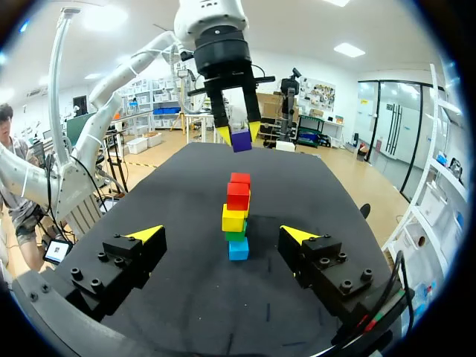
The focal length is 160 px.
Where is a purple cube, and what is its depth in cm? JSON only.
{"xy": [240, 137], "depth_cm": 24.0}
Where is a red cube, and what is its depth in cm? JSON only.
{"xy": [239, 191], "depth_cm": 21.6}
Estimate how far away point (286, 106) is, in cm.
240.4
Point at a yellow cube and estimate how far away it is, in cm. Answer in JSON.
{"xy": [232, 219], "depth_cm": 21.1}
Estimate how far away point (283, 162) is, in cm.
61.7
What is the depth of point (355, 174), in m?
2.377
